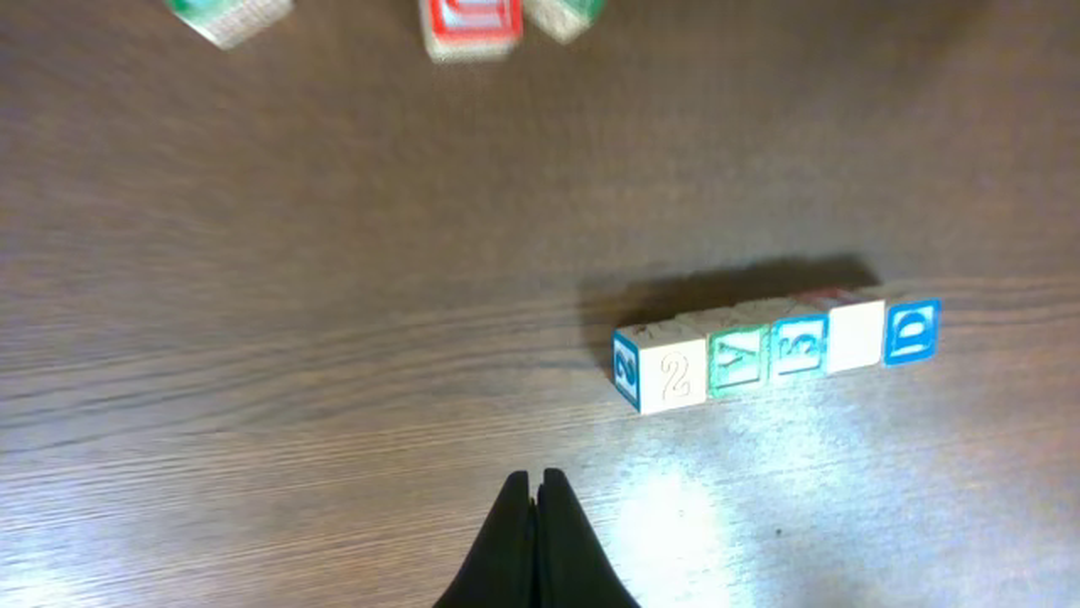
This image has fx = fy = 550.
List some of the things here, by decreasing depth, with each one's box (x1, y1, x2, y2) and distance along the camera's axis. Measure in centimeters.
wooden alphabet block: [883, 299, 942, 366], 25.1 cm
wooden alphabet block: [795, 289, 886, 375], 24.2 cm
wooden alphabet block: [613, 321, 707, 414], 22.4 cm

